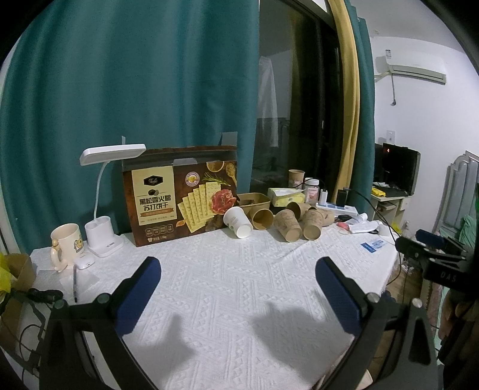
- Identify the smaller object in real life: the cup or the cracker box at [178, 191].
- The cup
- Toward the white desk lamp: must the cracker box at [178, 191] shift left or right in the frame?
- Left
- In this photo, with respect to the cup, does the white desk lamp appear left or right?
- Left
